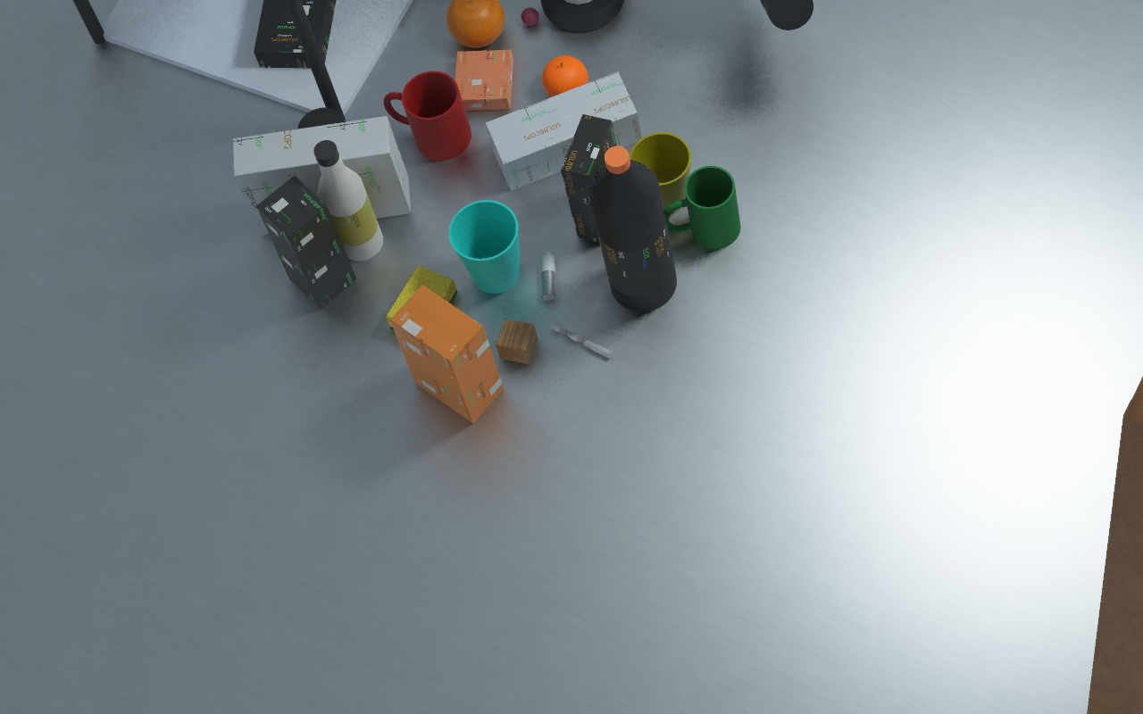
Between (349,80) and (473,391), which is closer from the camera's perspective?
(473,391)

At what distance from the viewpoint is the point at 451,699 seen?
10.517ft

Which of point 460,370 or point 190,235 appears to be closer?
point 460,370

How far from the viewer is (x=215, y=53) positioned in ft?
12.138

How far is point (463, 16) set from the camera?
3.601 m

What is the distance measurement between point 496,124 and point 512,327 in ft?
0.983

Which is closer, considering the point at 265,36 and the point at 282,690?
the point at 282,690

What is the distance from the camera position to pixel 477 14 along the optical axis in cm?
359.9

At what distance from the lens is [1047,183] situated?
3438mm

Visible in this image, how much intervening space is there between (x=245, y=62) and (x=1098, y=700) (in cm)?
157.6

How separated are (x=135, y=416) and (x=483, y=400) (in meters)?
0.471

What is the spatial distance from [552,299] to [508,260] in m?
0.093

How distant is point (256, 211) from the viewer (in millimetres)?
3507

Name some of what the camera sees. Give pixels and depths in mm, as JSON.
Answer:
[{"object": "mug", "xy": [433, 115], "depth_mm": 3610}, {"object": "box", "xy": [447, 353], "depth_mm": 3236}]

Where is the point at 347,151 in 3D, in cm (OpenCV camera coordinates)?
(-29.2, -26.9, 342.0)

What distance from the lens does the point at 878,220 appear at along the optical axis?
11.303 ft

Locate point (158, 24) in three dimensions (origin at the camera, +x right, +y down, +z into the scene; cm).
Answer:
(-59.0, -47.5, 373.7)

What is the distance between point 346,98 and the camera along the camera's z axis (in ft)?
11.920
